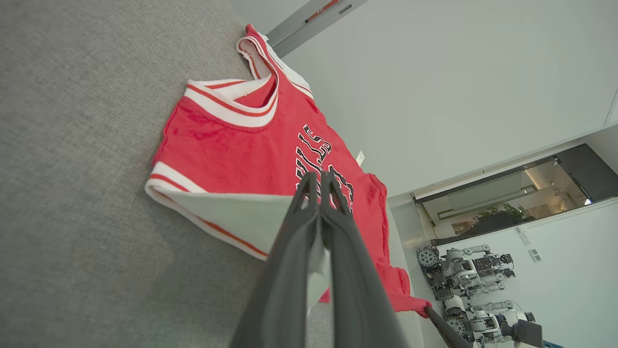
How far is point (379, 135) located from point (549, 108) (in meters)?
0.638

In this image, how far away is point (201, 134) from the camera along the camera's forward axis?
0.596ft

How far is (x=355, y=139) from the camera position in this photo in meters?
0.950

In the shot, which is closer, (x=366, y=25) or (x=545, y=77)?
(x=366, y=25)

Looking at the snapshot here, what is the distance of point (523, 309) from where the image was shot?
2.805 m

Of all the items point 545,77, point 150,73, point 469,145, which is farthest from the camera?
point 469,145

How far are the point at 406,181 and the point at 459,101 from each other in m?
0.472

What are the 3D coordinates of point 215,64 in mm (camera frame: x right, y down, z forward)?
(-92, -101, 231)

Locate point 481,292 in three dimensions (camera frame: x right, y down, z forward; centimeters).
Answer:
(231.5, 169.8, 309.0)

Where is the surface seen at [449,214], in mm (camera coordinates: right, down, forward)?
(2525, 867, 4222)

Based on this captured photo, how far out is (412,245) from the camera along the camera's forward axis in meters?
2.794

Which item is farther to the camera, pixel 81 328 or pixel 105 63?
pixel 105 63

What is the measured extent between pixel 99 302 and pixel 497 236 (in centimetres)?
451.0

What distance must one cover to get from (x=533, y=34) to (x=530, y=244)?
3786 millimetres

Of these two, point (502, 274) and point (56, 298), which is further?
point (502, 274)

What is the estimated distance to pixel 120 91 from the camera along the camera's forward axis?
0.142 m

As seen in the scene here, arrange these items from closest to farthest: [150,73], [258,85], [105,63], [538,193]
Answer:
[105,63]
[150,73]
[258,85]
[538,193]

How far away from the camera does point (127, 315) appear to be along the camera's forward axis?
0.369 feet

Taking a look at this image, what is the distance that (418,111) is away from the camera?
2.812 feet

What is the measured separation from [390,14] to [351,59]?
151mm

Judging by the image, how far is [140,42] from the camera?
16.5 centimetres

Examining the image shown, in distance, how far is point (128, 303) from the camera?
114 mm

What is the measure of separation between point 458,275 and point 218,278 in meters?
3.437
